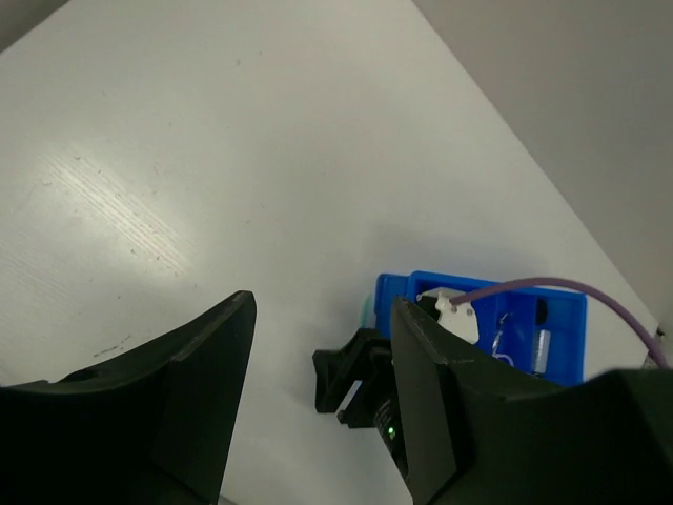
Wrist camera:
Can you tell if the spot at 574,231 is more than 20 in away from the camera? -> yes
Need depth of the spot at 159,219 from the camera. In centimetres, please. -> 45.7 cm
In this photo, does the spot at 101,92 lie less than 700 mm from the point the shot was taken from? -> yes
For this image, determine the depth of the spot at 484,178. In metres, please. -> 0.666 m
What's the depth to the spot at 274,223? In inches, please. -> 20.3 in
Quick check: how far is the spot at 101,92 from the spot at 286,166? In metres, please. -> 0.216 m
